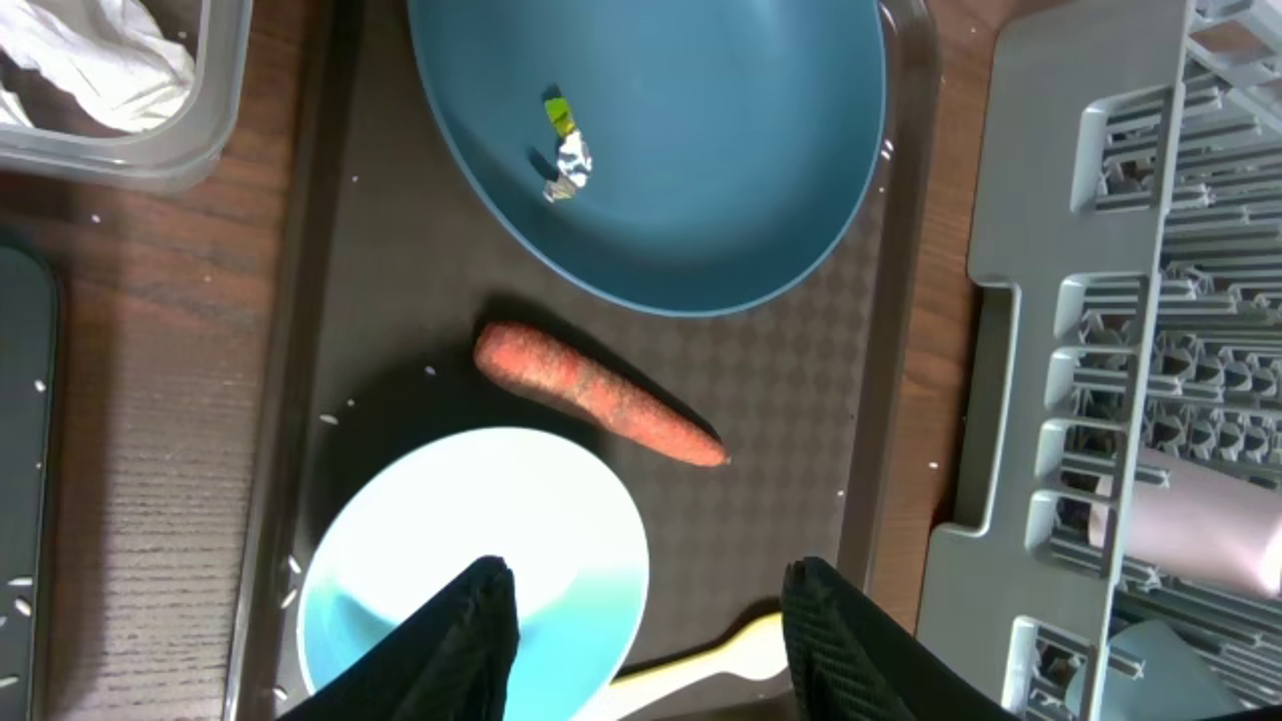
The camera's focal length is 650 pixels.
Which side should I shove the black tray @ (407, 267) from, left or right, so it slides out of the frame across the closer side edge? Format: JSON
=> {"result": "right"}
Suppose a robot must pull the black tray @ (407, 267), not push it, so it ends up further off-centre in the image. Which side of the black tray @ (407, 267) should the gripper hold, left or right? Format: JSON
=> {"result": "left"}
